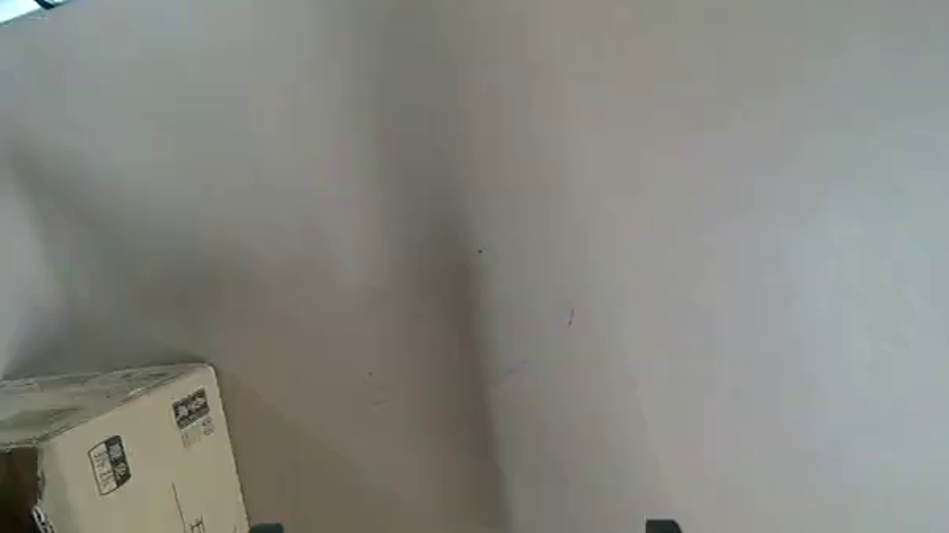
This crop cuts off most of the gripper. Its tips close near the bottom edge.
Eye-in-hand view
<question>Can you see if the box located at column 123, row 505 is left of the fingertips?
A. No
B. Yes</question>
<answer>B.</answer>
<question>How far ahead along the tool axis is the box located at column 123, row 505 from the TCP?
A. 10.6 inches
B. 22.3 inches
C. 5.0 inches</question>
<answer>A.</answer>
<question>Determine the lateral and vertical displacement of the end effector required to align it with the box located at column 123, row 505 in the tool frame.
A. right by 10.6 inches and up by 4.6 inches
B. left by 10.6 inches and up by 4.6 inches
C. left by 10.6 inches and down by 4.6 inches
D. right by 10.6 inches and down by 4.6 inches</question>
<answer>C.</answer>
